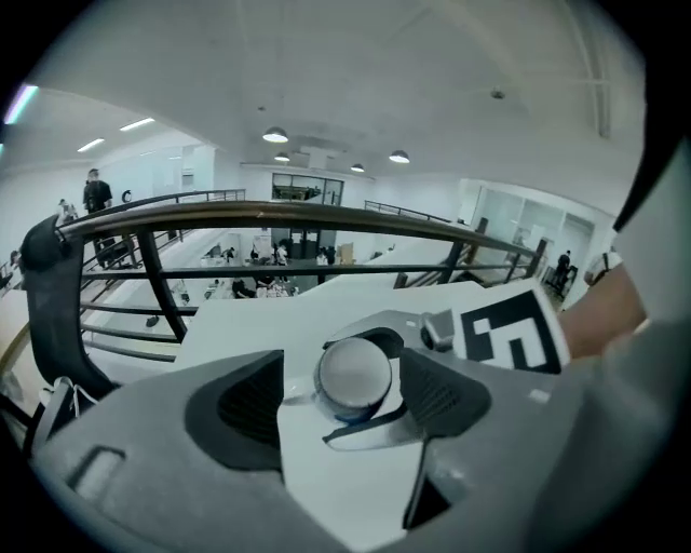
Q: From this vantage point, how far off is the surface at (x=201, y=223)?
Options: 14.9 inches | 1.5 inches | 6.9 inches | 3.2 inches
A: 14.9 inches
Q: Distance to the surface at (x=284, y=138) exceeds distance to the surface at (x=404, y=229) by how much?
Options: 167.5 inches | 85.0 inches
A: 85.0 inches
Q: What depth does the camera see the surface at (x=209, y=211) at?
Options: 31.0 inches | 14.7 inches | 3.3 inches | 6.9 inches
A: 14.7 inches
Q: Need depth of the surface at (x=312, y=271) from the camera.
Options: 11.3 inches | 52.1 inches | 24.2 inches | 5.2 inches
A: 24.2 inches
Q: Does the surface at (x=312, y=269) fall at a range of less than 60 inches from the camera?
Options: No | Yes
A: Yes
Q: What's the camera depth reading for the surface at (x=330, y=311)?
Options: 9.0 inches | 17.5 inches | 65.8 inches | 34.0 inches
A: 17.5 inches
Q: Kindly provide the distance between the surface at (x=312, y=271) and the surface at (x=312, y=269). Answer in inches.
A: 0.3 inches
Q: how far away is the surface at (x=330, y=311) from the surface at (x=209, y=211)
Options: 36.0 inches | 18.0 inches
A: 18.0 inches
